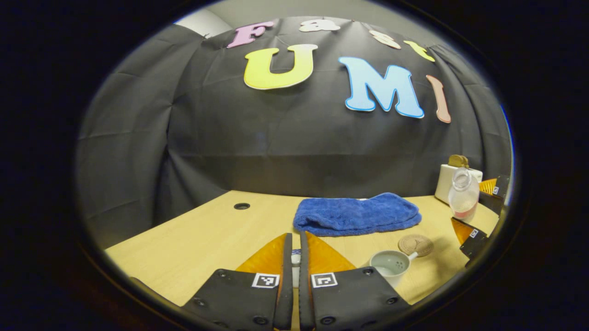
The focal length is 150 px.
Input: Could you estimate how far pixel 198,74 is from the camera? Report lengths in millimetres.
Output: It's about 539 millimetres away.
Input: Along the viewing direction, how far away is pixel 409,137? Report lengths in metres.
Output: It's about 0.469 metres away.
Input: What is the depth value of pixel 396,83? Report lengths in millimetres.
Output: It's 437 millimetres away.
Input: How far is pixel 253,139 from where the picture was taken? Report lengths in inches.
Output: That's 22.6 inches.
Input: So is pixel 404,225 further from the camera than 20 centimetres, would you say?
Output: Yes.
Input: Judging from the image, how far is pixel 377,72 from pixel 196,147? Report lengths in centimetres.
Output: Around 94.3 centimetres.
